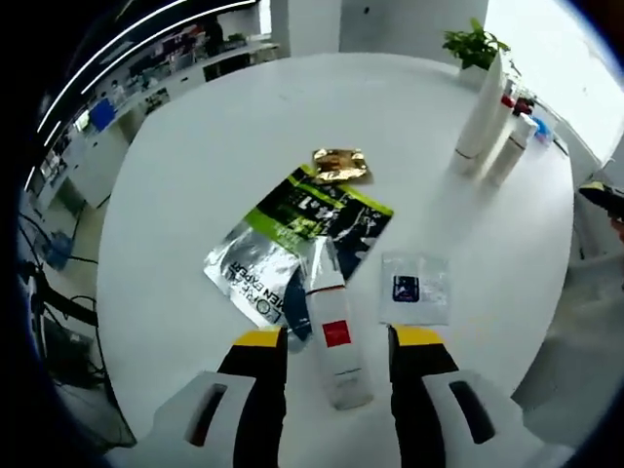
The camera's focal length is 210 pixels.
The point at <292, 281> lies at roughly 163 mm from the camera.
Comparing the point at <301, 335> with the point at <292, 201>, the object at greater depth is the point at <292, 201>.
The camera sees the point at <489, 355> at a depth of 126 mm.
Of the point at <167, 153> and the point at <282, 350>, the one sitting further away is the point at <167, 153>.
